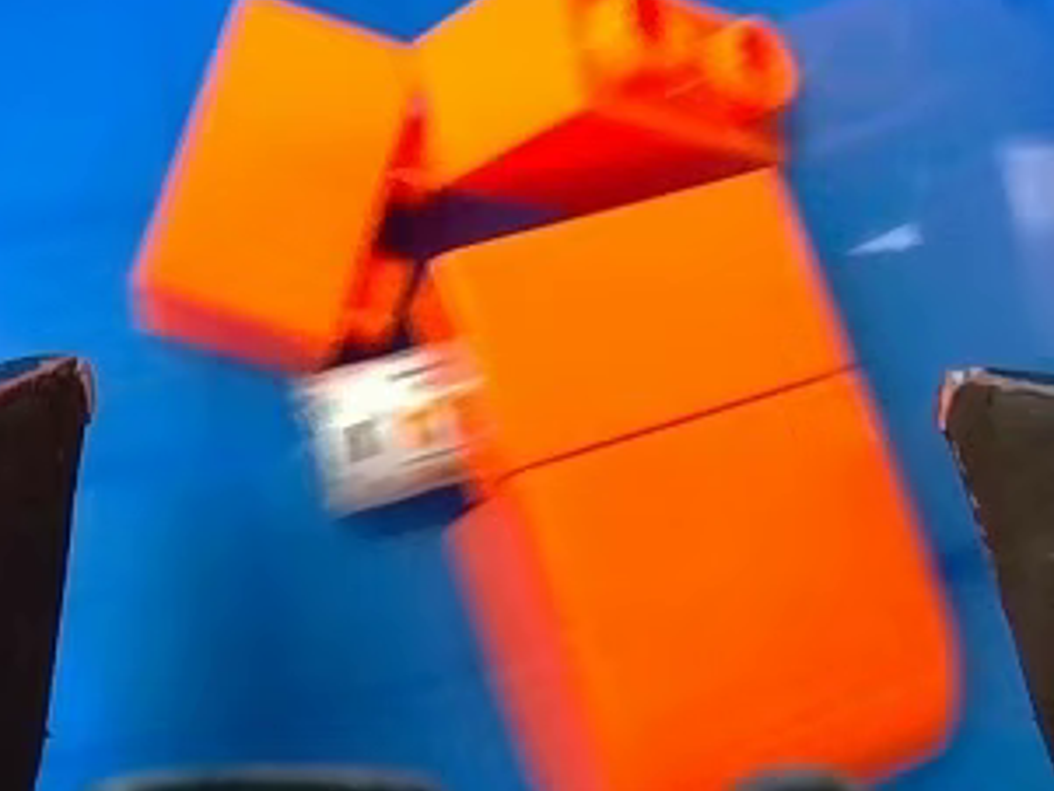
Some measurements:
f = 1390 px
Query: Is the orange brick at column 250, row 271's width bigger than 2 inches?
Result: No
